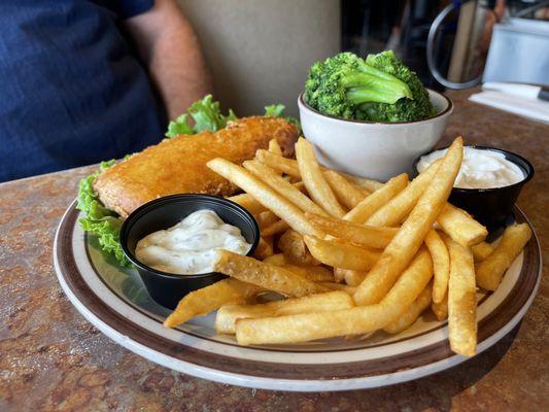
### From this photo, how wide is the black sauce cup seen at (x=167, y=219)? (Unit: cm) Leave out the unit.
6.9

### From this photo, how wide is the french fry seen at (x=341, y=316)? (Unit: cm) Leave out the unit.
1.1

### Say the depth of the french fry seen at (x=341, y=316). (Unit: cm) Leave out the unit.
31.7

